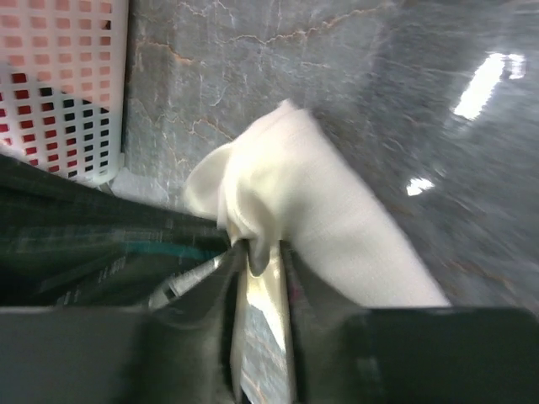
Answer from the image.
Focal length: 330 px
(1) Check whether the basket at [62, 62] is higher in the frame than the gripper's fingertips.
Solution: Yes
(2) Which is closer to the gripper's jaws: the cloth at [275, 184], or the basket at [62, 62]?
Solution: The cloth
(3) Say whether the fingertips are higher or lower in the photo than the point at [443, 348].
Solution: Higher
